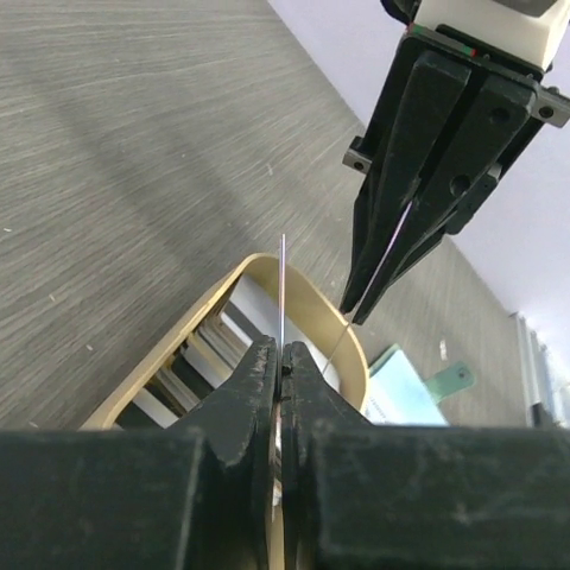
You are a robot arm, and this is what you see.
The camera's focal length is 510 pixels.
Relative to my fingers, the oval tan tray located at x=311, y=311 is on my right.
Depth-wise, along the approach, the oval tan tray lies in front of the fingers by 4 inches.
